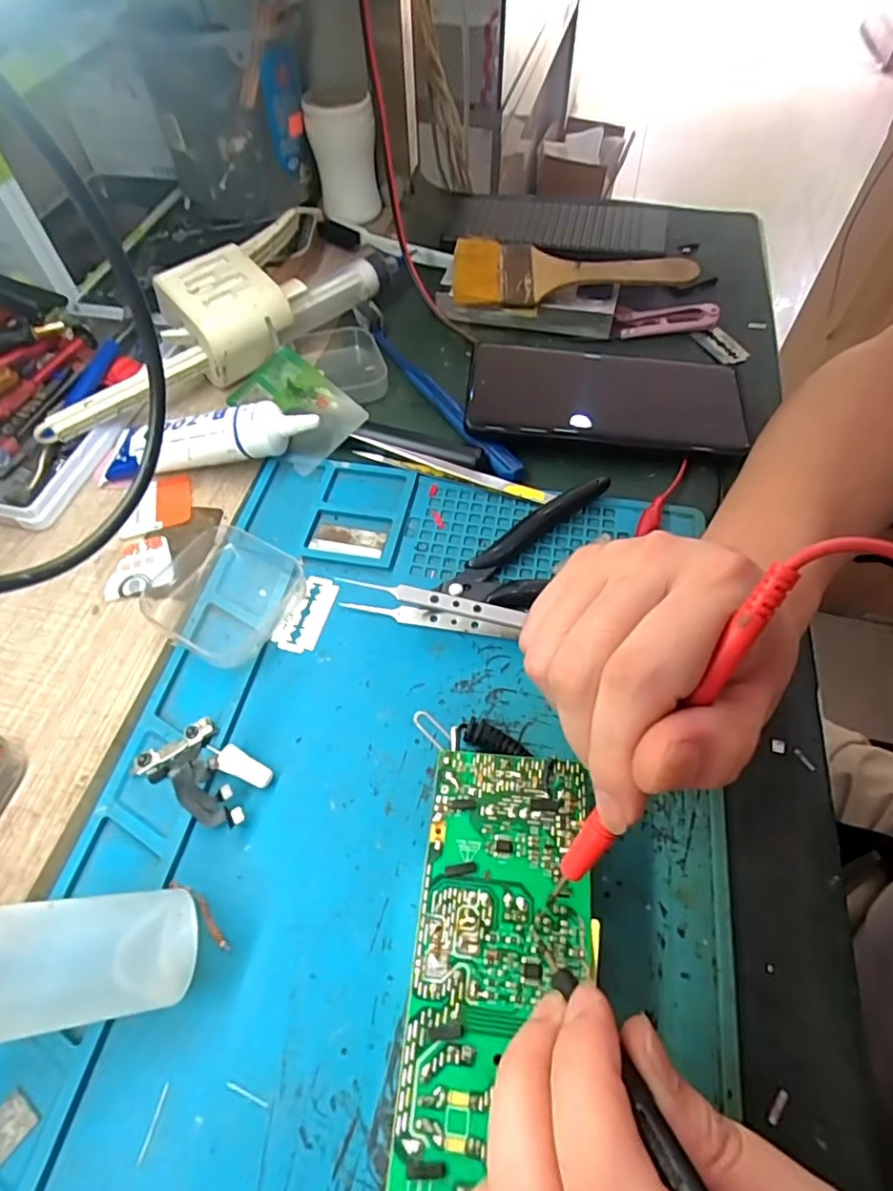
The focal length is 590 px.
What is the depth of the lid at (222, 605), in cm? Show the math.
Opposite edges: (258, 537), (184, 648)
Actual span parallel to the image plane ≈ 6.7 cm
Apparent span = √((258 - 184)² + (648 - 537)²) = 133 px
Distance = focal length × actual span / apparent span = 590 × 6.7 / 133 = 29.7 cm
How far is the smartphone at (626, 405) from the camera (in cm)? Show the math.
Opposite edges: (469, 385), (743, 412)
Actual span parallel to the image plane ≈ 16.5 cm
Apparent span = √((743 - 469)² + (412 - 385)²) = 275 px
Distance = focal length × actual span / apparent span = 590 × 16.5 / 275 = 35.4 cm
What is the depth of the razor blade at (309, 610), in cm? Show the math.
Opposite edges: (322, 577), (289, 653)
Actual span parallel to the image plane ≈ 4.1 cm
Apparent span = √((322 - 289)² + (653 - 577)²) = 83 px
Distance = focal length × actual span / apparent span = 590 × 4.1 / 83 = 29.1 cm
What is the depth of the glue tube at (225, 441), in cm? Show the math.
Opposite edges: (113, 456), (319, 420)
Actual span parallel to the image plane ≈ 12.1 cm
Apparent span = √((319 - 113)² + (456 - 420)²) = 209 px
Distance = focal length × actual span / apparent span = 590 × 12.1 / 209 = 34.2 cm
